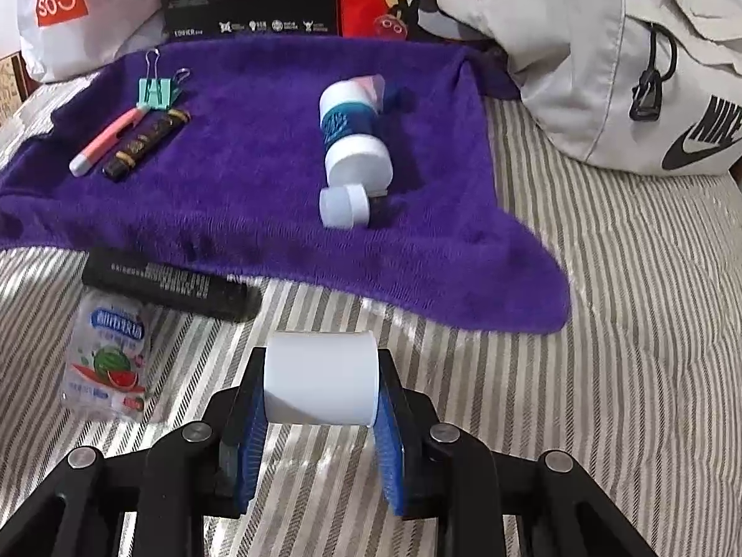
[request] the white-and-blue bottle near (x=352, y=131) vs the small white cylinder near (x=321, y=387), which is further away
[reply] white-and-blue bottle
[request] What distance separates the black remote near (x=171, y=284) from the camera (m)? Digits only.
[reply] 0.17
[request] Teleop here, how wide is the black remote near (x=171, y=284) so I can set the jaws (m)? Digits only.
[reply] 0.02
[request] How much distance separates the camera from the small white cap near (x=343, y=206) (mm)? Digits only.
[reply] 188
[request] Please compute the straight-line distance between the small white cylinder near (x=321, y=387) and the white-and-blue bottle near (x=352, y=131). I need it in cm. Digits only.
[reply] 14
